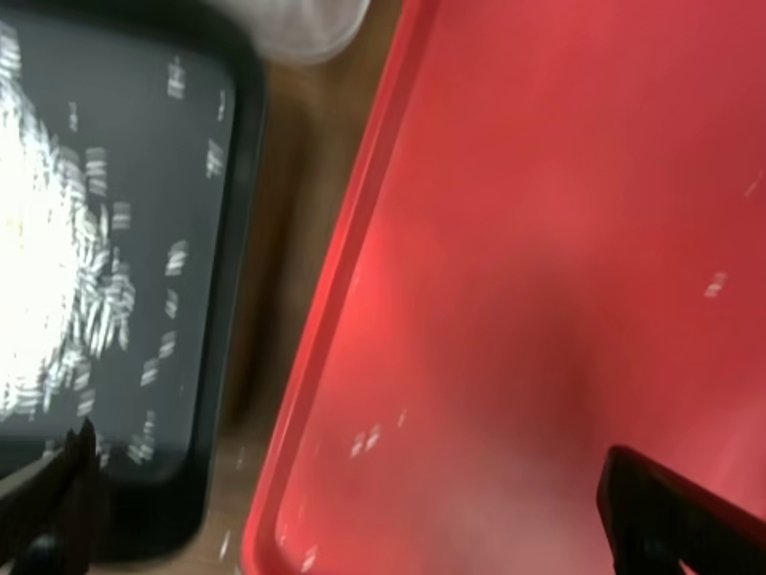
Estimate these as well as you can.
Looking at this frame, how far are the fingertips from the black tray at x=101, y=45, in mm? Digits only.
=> 158
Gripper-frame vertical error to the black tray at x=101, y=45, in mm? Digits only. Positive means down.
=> -70
